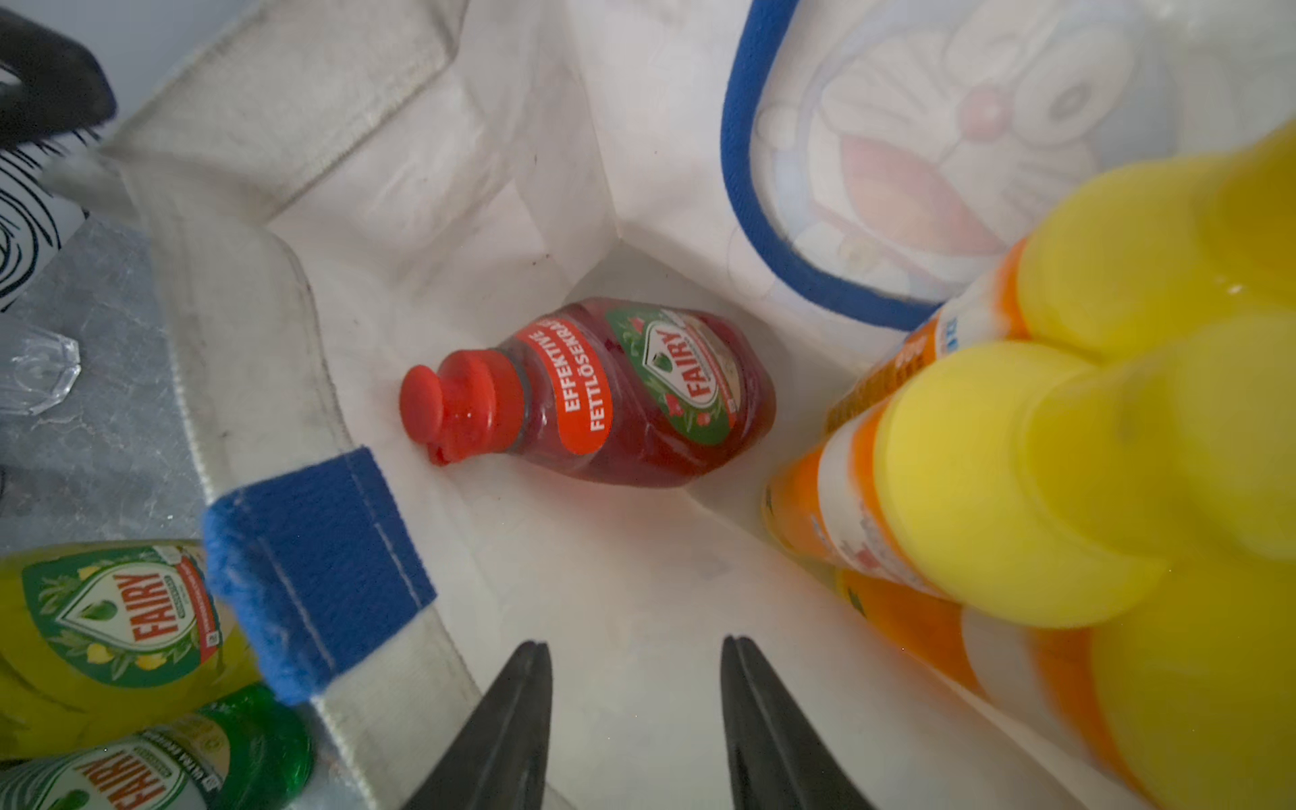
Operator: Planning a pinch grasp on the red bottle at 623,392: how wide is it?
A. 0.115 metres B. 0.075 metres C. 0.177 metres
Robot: B.
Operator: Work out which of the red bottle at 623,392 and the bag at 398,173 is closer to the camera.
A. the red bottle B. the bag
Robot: B.
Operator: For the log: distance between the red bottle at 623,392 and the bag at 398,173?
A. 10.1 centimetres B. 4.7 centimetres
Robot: A.
